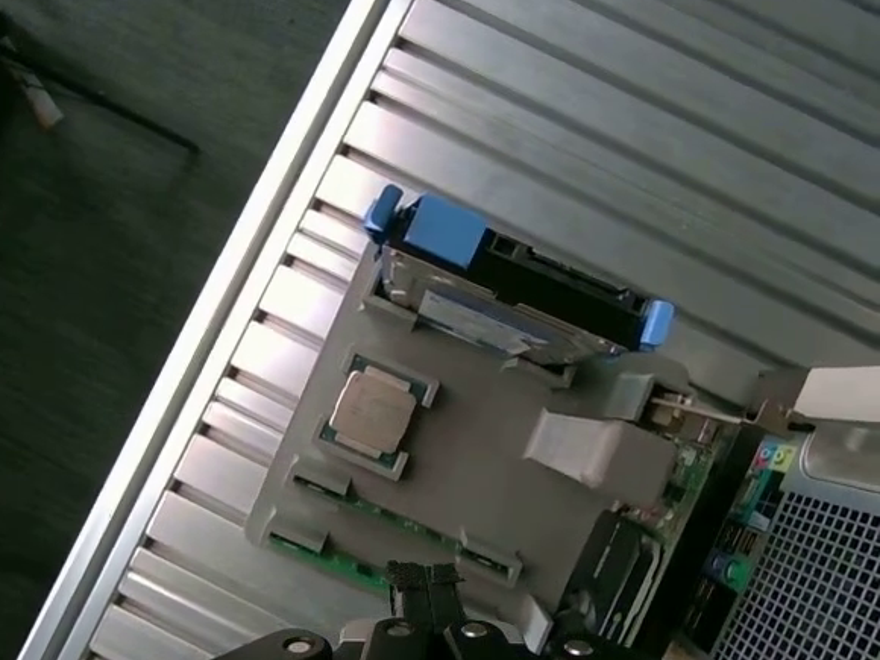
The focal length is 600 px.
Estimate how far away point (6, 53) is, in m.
1.141
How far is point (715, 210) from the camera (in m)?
0.382
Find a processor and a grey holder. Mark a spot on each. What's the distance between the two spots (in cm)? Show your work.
Processor: at (372, 413), depth ≈ 35.5 cm
Grey holder: at (493, 478), depth ≈ 36.7 cm
Difference across the image ≈ 8.5 cm
Depth difference = 36.7 − 35.5 = 1.2 cm
Distance = √(difference across the image² + depth difference²) = √(8.5² + 1.2²) = 8.6 cm
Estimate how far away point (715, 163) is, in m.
0.383
